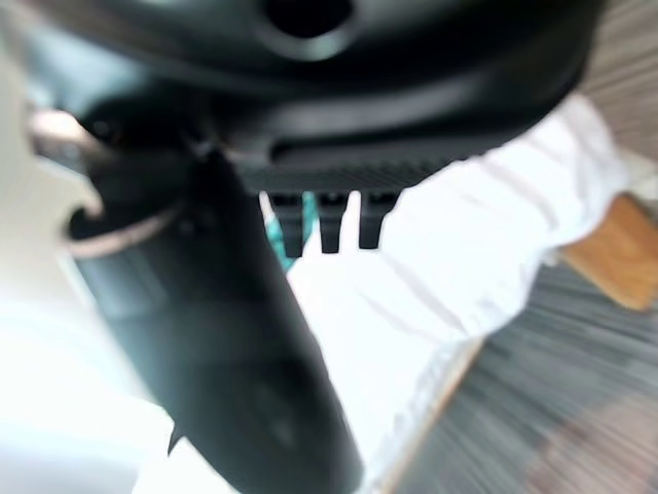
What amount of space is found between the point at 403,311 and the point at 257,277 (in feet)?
1.54

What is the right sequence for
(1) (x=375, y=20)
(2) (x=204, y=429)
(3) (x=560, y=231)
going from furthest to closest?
1. (3) (x=560, y=231)
2. (2) (x=204, y=429)
3. (1) (x=375, y=20)

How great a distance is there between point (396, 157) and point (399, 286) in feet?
1.50

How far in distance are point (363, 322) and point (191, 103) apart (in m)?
0.48

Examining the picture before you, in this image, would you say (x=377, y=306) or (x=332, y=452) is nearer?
(x=332, y=452)

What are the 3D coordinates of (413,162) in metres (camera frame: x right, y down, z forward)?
(0.018, -0.020, 0.065)

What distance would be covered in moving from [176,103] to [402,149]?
0.133ft

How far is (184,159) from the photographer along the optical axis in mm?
56

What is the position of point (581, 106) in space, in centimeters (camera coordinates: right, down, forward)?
(39.3, -23.3, 47.7)

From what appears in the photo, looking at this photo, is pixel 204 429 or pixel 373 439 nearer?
pixel 204 429

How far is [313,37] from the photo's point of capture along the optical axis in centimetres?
4.3

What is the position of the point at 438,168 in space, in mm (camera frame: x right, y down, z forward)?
(25, -20, 69)

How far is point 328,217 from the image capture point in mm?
157

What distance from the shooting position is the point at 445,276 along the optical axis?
497 millimetres

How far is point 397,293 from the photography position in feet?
1.65

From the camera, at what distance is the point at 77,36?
42 mm

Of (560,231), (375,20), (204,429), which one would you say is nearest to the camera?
(375,20)

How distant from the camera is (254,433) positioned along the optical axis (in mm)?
63

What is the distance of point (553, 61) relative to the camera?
0.05 m

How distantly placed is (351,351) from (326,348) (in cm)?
4.1

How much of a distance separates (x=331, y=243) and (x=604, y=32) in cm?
176.2

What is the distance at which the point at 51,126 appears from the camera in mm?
52
